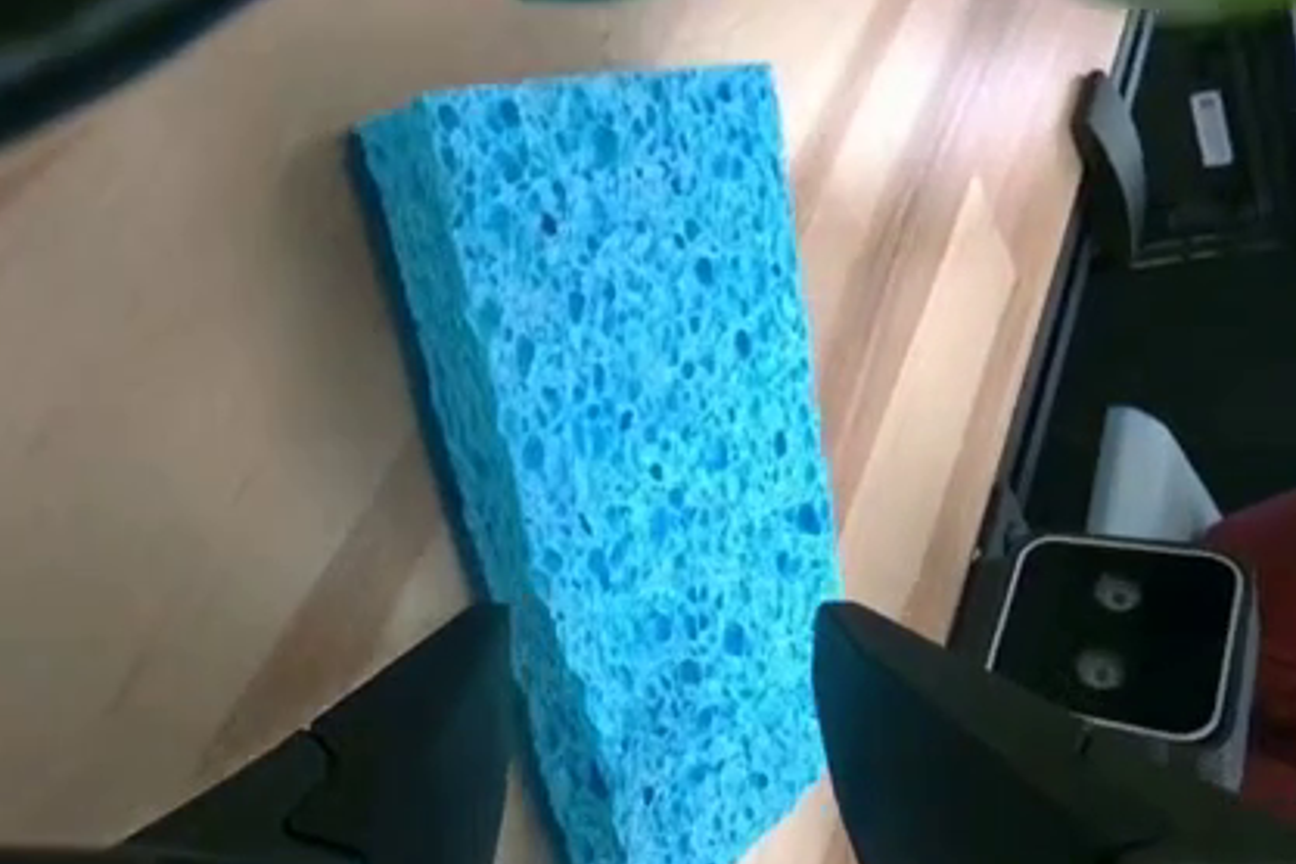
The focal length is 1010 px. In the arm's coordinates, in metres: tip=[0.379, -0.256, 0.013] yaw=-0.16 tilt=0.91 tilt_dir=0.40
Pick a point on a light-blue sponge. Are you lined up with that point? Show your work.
Light-blue sponge: pixel (620, 439)
Going straight down, the gripper lands at: (600, 650)
Offset right in the image ≈ 0.000 m
Offset up in the image ≈ 0.024 m
Image right, in the arm's axes = (cos(yaw), sin(yaw)) = (cos(-0.16), sin(-0.16)) = (0.987, -0.159)
Image up, in the arm's axes = (-sin(yaw), cos(yaw)) = (0.159, 0.987)
Move = offset right × image right + offset up × image up = 0.000 × (0.987, -0.159) + 0.024 × (0.159, 0.987) = (0.004, 0.024) m
Goal = tip + move = (0.379, -0.256) + (0.004, 0.024) = (0.383, -0.232) m
Length of the move = √(0.004² + 0.024²) = 0.024 m
Lined up (within 0.02 m)? 0.024 ≥ 0.02, so no
